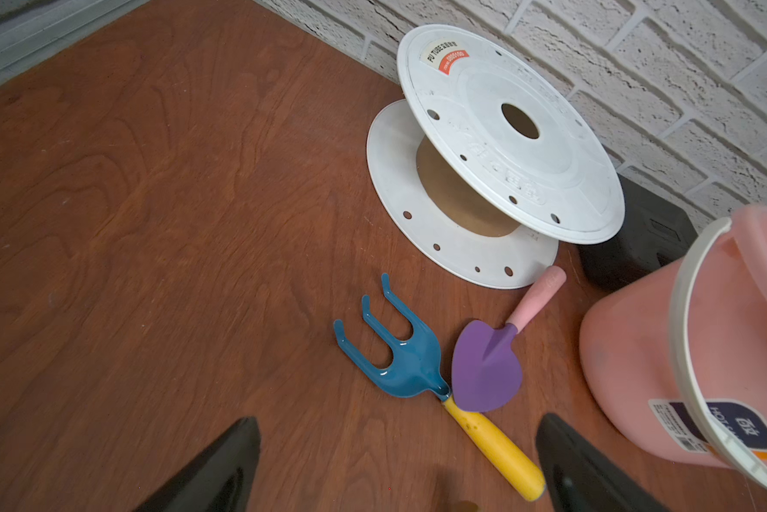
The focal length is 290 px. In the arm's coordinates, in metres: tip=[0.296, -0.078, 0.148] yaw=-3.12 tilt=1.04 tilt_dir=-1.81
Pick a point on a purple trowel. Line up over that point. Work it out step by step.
Purple trowel: pixel (485, 361)
Where the gripper would land: (319, 432)
Gap right in the picture ≈ 0.148 m
Gap up in the picture ≈ 0.055 m
Picture right, in the arm's axes = (cos(yaw), sin(yaw)) = (cos(-3.12), sin(-3.12)) = (-1.000, -0.022)
Picture up, in the arm's axes = (-sin(yaw), cos(yaw)) = (0.022, -1.000)
Move = gap right × picture right + gap up × picture up = 0.148 × (-1.000, -0.022) + 0.055 × (0.022, -1.000) = (-0.147, -0.058) m
New position = tip + move = (0.296, -0.078) + (-0.147, -0.058) = (0.149, -0.136) m
Length of the move = √((-0.147)² + (-0.058)²) = 0.158 m
Lined up before the move (within 0.02 m)? 0.158 ≥ 0.02, so no
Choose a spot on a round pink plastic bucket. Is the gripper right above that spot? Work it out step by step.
Round pink plastic bucket: pixel (732, 327)
Where the gripper would land: (319, 432)
Gap right in the picture ≈ 0.258 m
Gap up in the picture ≈ 0.060 m
Picture right, in the arm's axes = (cos(yaw), sin(yaw)) = (cos(-3.12), sin(-3.12)) = (-1.000, -0.022)
Picture up, in the arm's axes = (-sin(yaw), cos(yaw)) = (0.022, -1.000)
Move = gap right × picture right + gap up × picture up = 0.258 × (-1.000, -0.022) + 0.060 × (0.022, -1.000) = (-0.257, -0.066) m
New position = tip + move = (0.296, -0.078) + (-0.257, -0.066) = (0.039, -0.144) m
Length of the move = √((-0.257)² + (-0.066)²) = 0.265 m
Lined up (within 0.02 m)? 0.265 ≥ 0.02, so no
